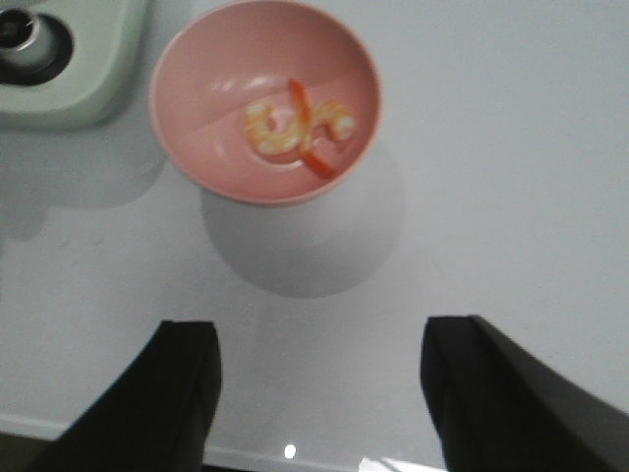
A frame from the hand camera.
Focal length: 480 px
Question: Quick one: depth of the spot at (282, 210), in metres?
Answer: The spot at (282, 210) sits about 0.325 metres away.

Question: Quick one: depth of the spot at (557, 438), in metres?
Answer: The spot at (557, 438) sits about 0.075 metres away.

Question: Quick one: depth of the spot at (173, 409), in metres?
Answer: The spot at (173, 409) sits about 0.088 metres away.

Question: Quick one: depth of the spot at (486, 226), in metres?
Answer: The spot at (486, 226) sits about 0.320 metres away.

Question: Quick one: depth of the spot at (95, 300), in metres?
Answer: The spot at (95, 300) sits about 0.310 metres away.

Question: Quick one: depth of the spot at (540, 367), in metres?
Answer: The spot at (540, 367) sits about 0.094 metres away.

